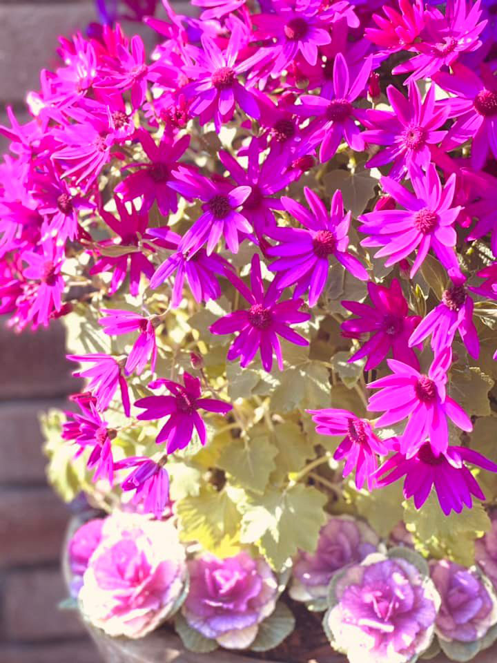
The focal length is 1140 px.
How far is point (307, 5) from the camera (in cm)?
52.4
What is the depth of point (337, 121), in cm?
51.2
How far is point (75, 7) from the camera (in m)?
0.81
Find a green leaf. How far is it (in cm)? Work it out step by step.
Pixel: (283, 522)
Endpoints: (241, 539), (325, 503)
Size in pixels = √((325 − 241)² + (539 − 503)²) = 91 px
Real size ≈ 4.8 cm
Depth = focal length × real size / size in pixels = 1140 × 4.8 / 91 = 60.1 cm
